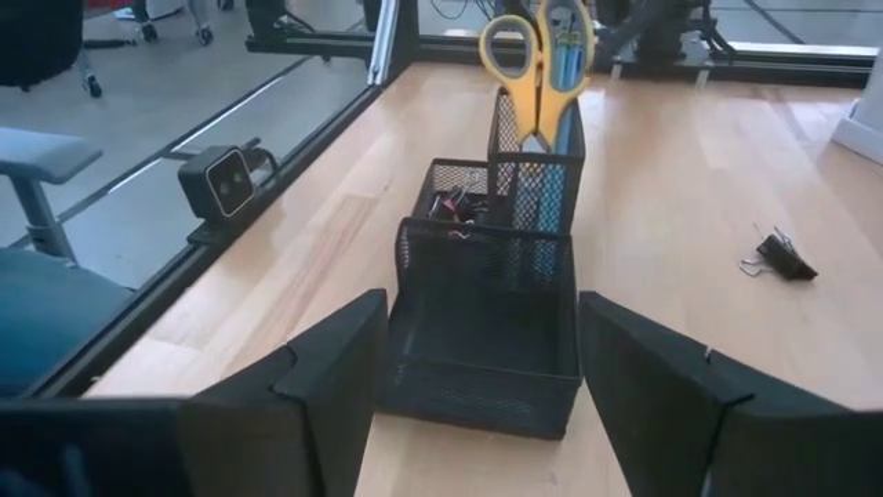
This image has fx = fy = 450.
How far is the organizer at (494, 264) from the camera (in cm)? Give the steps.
True size ≈ 11.2 cm
Edge pixels: (475, 427), (497, 228)
Size in pixels = √((497 - 475)² + (427 - 228)²) = 200 px
Depth = focal length × true size / size in pixels = 450 × 11.2 / 200 = 25.2 cm
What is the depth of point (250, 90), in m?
2.518
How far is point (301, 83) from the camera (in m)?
2.606
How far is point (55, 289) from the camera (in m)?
0.436
